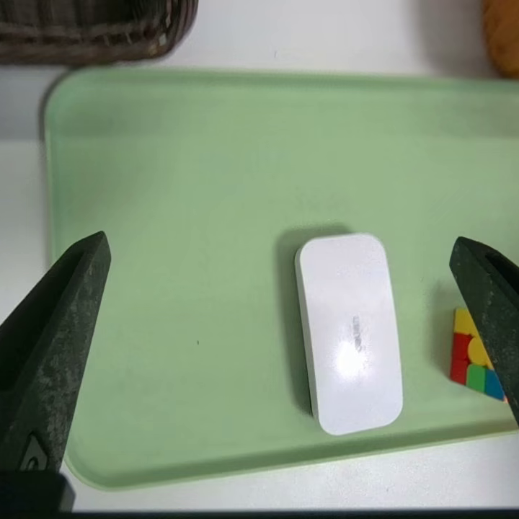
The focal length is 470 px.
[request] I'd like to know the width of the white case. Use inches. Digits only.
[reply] 2.5
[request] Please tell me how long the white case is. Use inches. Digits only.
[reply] 5.2
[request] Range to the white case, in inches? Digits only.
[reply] 11.8
